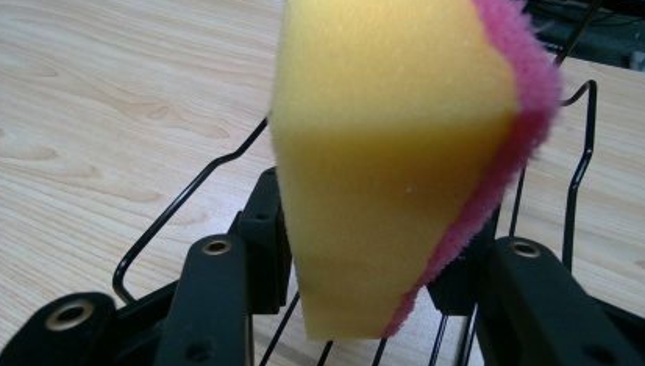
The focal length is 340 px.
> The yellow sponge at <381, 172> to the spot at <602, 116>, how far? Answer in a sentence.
They're about 27.5cm apart.
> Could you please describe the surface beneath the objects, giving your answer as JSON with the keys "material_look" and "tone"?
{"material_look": "wood grain", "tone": "light"}
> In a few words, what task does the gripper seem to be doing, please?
Holding a sponge over a rack
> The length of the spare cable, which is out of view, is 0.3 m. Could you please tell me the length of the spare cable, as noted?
The spare cable is 0.3 m long.
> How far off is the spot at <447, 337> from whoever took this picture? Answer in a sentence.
I'd say 15.4cm.
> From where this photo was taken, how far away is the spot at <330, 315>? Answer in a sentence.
It's about 8.1cm away.
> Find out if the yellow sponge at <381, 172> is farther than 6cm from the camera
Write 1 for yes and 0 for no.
0
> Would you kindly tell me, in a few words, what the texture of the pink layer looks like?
Rough and fuzzy
